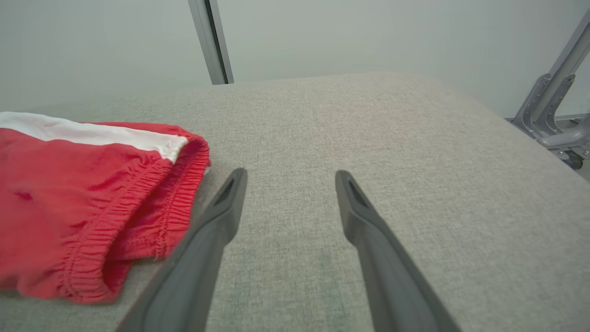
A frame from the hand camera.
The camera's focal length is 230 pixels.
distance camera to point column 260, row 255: 14 cm.
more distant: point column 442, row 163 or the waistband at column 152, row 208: Point column 442, row 163.
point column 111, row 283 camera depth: 13 cm.
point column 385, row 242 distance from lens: 7 cm.
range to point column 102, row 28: 53 cm.
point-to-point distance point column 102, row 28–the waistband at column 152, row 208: 64 cm.
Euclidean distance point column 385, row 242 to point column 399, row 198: 11 cm.
